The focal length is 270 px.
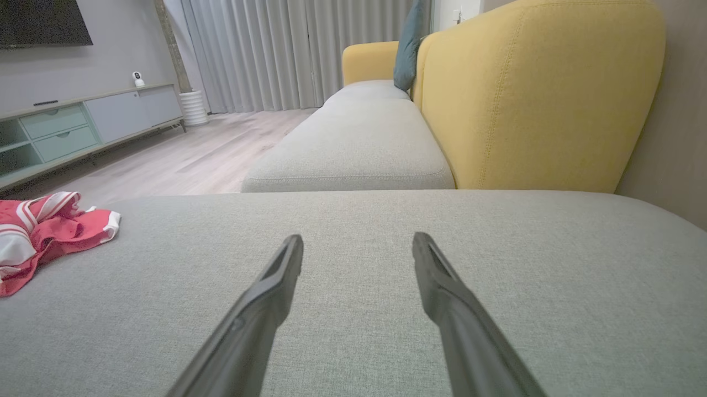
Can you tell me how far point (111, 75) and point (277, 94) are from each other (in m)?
1.805

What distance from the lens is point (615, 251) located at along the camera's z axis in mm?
303

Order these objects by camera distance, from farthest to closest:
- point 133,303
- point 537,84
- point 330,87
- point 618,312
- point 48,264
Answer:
1. point 330,87
2. point 537,84
3. point 48,264
4. point 133,303
5. point 618,312

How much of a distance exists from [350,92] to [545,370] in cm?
200.7

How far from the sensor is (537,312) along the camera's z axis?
24.0 cm

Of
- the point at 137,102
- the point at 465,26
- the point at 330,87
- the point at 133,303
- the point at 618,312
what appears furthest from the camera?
the point at 330,87

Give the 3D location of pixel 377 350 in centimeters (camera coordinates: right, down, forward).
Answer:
(1.9, 10.7, 22.2)

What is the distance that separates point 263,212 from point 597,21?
628 millimetres

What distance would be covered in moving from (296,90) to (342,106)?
2.672 metres

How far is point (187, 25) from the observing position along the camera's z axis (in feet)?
11.069

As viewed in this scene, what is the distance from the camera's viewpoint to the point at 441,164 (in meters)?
0.689

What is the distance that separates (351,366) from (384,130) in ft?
2.652

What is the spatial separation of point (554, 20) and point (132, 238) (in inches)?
29.85

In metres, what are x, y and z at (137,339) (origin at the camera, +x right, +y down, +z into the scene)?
(-0.204, 0.112, 0.249)

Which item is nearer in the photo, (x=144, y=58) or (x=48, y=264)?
(x=48, y=264)

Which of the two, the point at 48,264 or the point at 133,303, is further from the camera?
the point at 48,264

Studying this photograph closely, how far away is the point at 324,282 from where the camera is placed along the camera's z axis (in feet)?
0.944

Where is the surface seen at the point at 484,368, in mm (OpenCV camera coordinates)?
(29, 33, 60)

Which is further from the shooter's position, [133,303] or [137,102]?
[137,102]

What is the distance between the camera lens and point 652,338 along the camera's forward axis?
0.690ft

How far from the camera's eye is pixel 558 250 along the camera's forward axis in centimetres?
30.8

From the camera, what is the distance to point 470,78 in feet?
1.993

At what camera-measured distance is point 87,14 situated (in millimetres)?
2170
